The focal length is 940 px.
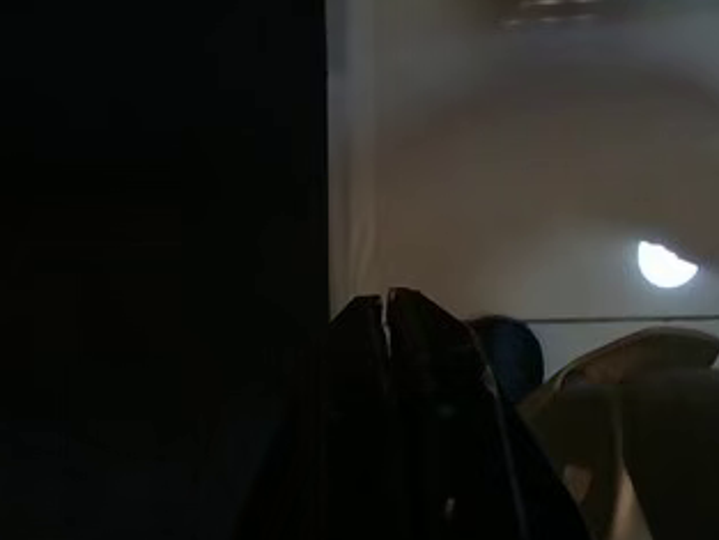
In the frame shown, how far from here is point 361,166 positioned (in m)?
0.602

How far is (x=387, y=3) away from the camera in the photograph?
1.964 feet

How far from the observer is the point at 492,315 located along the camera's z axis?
59.8cm

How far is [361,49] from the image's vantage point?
60.0 centimetres

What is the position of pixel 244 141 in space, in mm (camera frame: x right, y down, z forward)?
(-71, -79, 569)

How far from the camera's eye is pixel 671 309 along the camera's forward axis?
0.597 m

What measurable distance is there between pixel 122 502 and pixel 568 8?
41.9 centimetres

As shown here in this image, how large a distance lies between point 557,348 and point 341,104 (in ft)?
0.683

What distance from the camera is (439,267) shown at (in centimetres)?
60.0

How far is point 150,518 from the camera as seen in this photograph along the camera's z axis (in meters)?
0.581

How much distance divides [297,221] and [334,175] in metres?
0.052

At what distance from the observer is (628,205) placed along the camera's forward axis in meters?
0.593

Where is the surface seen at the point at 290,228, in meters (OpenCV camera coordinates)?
(-0.042, -0.026, 0.569)

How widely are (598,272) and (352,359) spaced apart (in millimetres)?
524

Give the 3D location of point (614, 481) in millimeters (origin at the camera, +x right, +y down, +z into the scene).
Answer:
(104, 86, 386)

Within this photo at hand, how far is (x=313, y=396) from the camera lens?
3.53 inches

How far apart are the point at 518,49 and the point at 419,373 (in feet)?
1.759
